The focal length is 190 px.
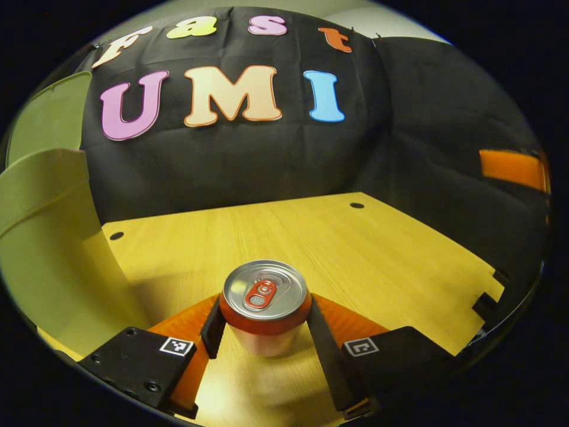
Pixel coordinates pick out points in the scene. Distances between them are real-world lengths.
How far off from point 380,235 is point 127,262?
25.68 inches

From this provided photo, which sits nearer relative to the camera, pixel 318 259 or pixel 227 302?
pixel 227 302

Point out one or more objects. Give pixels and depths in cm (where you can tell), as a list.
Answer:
- pop can [265, 305]: 10.2 cm
- green bin [47, 249]
- wooden table [364, 255]: 37.5 cm

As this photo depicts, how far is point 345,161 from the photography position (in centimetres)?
72.7

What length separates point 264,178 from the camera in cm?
68.3

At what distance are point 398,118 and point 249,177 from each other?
75.9cm

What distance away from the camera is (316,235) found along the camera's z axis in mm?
461

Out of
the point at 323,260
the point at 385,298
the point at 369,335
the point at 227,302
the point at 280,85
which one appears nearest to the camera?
the point at 369,335

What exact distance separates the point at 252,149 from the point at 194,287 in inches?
21.07

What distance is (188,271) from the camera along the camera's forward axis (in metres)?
0.321

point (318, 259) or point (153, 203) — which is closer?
point (318, 259)

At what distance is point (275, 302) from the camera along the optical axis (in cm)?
10.5

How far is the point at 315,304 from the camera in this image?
12.2cm

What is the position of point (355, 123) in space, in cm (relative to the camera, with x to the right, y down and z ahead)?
(30.8, -42.7, 66.6)

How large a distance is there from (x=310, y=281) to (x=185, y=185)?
553 mm

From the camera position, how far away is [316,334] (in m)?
0.100

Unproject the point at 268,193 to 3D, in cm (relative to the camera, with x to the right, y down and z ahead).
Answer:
(-6.2, -8.9, 71.0)

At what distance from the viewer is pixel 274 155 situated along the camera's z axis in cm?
65.3
